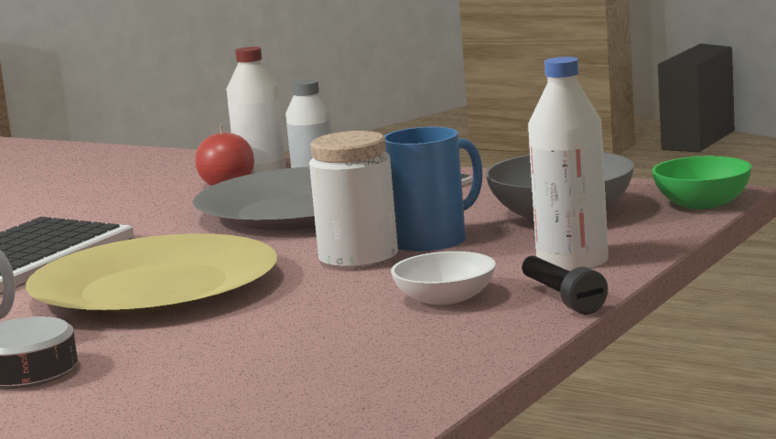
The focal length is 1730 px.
### What's the distance to the bottle at (x=256, y=110) from the camera position? In centimeters, please.
approx. 200 cm

### Which one's nearer, the surface at (x=53, y=31) or the bowl at (x=444, y=270)?
the bowl at (x=444, y=270)

### I'm trying to tell which is farther from the camera, the plate at (x=151, y=273) or the surface at (x=34, y=382).
the plate at (x=151, y=273)

### What's the range from the camera to the surface at (x=402, y=132)? In centimeters, please.
approx. 171 cm

### Please compare the surface at (x=555, y=266) and the surface at (x=350, y=39) and say which is nearer to the camera.
the surface at (x=555, y=266)

